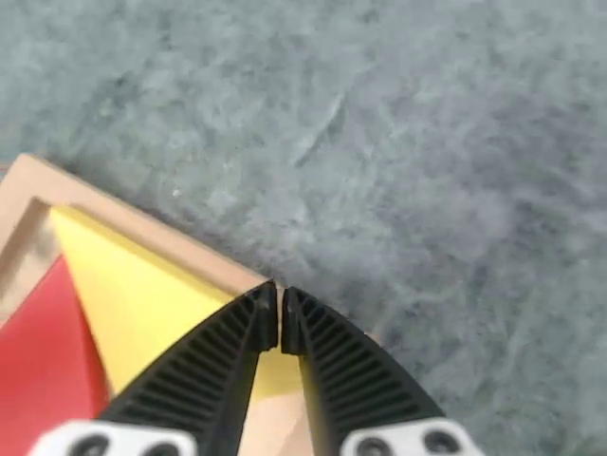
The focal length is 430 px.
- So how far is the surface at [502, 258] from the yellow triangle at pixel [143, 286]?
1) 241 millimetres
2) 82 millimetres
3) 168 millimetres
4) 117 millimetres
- 4
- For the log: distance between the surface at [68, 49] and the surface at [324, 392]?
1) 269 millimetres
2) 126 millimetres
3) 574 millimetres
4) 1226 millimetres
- 2
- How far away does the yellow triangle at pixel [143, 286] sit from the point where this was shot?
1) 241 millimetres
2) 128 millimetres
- 2
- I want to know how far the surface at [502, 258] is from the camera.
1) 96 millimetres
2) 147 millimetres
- 2
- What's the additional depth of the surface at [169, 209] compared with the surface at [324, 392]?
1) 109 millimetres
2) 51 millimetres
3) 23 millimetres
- 2
